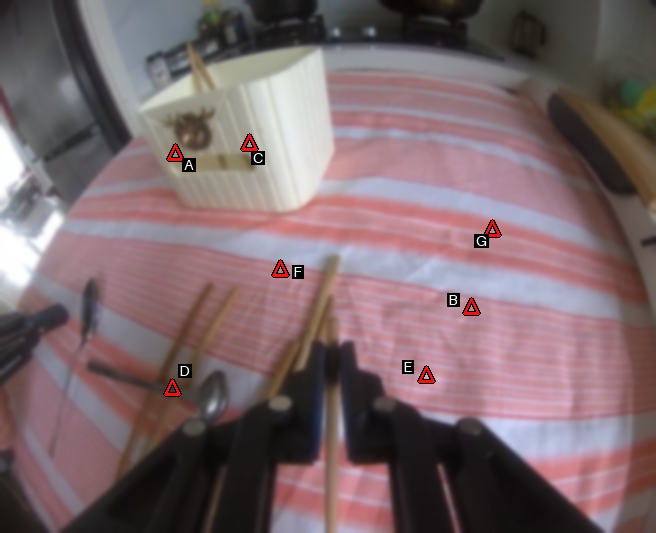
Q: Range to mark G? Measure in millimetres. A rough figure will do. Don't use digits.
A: Two hundred eight millimetres.
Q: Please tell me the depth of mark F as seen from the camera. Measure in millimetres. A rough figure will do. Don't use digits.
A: Two hundred eleven millimetres.
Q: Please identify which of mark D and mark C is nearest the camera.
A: Mark D.
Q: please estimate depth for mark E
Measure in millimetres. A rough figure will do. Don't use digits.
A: One hundred fifty-three millimetres.
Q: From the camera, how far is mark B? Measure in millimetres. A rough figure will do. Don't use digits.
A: One hundred seventy-four millimetres.
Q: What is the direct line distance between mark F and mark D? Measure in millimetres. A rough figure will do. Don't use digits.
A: One hundred twenty-two millimetres.
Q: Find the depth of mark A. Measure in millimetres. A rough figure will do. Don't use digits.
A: Two hundred eight millimetres.
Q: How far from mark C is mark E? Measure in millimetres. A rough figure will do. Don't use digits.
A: Two hundred millimetres.
